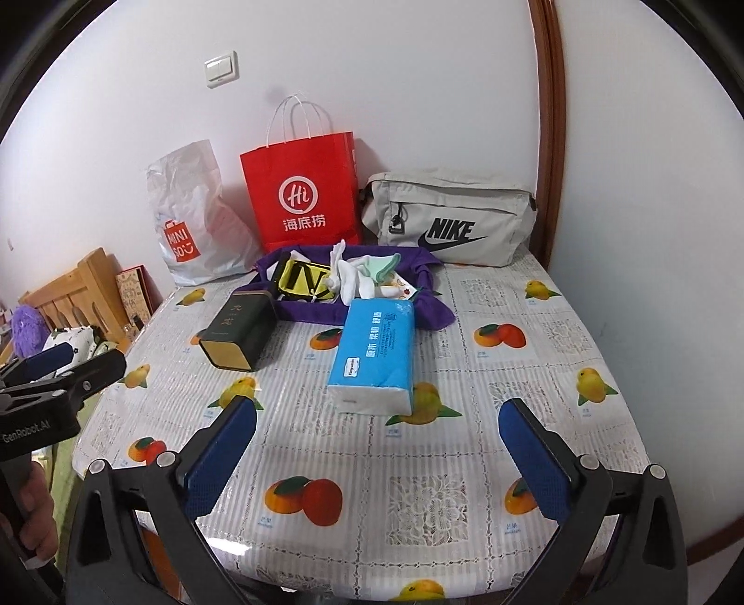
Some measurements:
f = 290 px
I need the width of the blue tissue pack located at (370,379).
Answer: About 8.8 cm.
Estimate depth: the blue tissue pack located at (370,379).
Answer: About 29.8 cm.
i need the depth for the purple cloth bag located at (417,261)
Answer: About 54.1 cm.
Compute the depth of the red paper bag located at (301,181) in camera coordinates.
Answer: About 53.0 cm.
